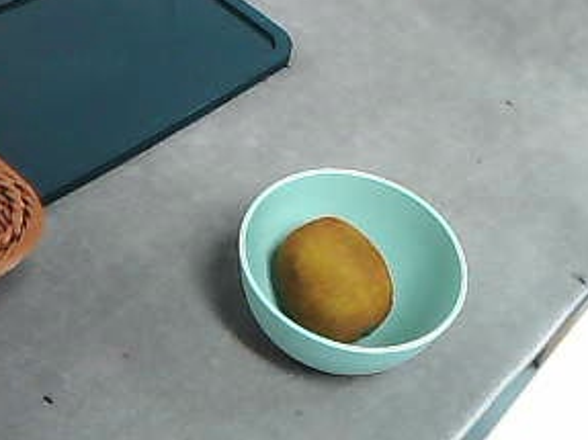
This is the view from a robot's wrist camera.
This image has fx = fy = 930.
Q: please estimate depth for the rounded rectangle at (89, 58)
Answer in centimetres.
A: 61.1 centimetres
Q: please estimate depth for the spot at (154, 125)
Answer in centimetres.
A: 58.3 centimetres
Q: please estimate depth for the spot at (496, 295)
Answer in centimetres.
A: 54.9 centimetres
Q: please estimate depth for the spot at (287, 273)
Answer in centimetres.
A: 49.0 centimetres
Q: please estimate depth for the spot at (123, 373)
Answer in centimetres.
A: 46.9 centimetres
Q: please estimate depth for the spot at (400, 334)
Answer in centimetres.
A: 49.0 centimetres
